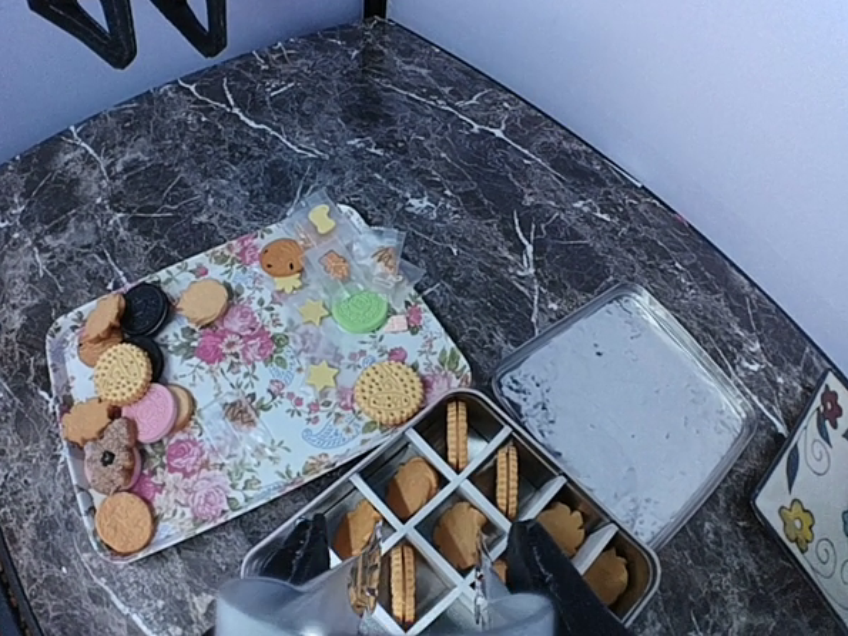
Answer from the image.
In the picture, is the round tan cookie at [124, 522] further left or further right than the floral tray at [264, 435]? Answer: Left
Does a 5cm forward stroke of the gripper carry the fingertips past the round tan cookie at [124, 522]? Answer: No
